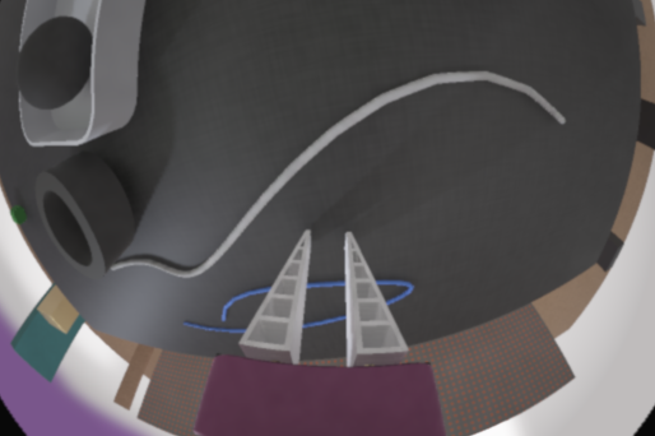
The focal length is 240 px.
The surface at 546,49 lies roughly 22.5cm from the fingertips.
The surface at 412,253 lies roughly 6.9cm from the fingertips.
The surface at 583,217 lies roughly 31.0cm from the fingertips.
